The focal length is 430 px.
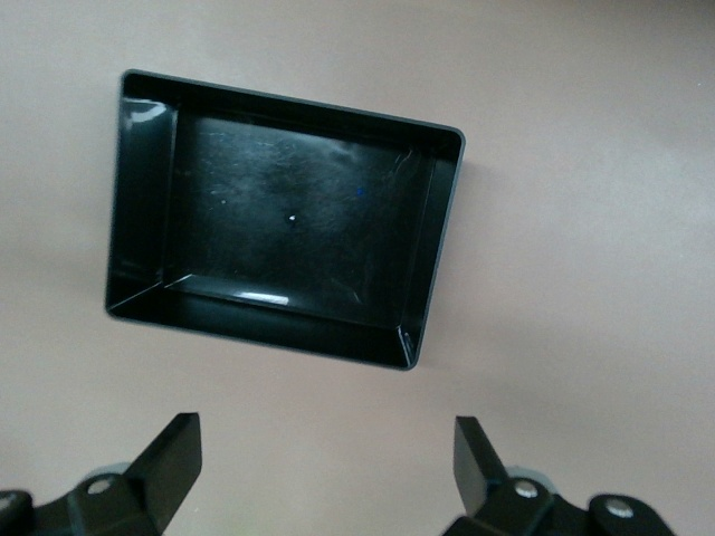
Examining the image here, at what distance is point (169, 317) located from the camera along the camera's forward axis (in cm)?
45.1

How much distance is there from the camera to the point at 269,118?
1.612ft

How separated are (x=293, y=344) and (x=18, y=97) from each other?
428mm

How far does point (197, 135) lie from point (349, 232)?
20.9 cm

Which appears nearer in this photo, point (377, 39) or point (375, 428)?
point (377, 39)

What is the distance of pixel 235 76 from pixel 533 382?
0.516m

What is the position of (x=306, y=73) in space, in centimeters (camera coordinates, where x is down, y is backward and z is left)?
(-22.2, -48.5, 6.0)

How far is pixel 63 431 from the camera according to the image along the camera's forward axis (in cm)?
57.1

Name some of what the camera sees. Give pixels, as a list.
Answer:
- box [430, 240]

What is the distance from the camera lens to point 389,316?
0.536m

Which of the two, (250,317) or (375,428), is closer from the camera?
(250,317)

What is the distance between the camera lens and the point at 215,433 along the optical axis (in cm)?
56.9

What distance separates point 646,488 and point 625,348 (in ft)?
0.667

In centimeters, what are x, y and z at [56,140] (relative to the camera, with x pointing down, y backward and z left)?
(-15.2, -50.2, 35.7)

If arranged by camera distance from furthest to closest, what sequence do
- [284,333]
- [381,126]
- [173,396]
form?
[173,396] → [284,333] → [381,126]

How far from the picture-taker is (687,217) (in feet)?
1.659

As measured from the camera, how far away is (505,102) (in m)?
0.486

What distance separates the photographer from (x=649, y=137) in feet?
1.606
